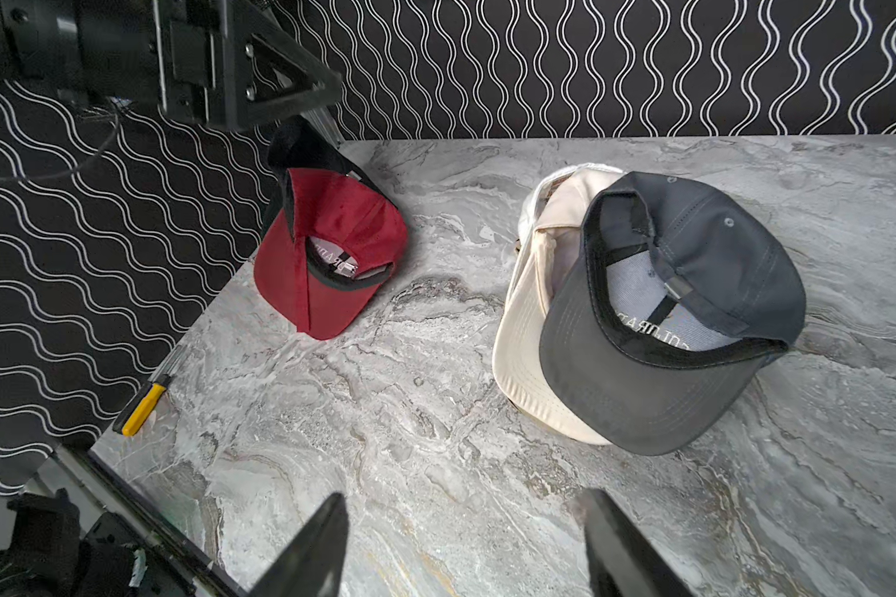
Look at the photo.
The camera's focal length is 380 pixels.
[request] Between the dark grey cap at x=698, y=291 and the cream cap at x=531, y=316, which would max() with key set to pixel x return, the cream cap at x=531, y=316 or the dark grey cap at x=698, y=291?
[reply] the dark grey cap
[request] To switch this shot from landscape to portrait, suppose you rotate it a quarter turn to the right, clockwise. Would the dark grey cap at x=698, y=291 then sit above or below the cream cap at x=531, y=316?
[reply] below
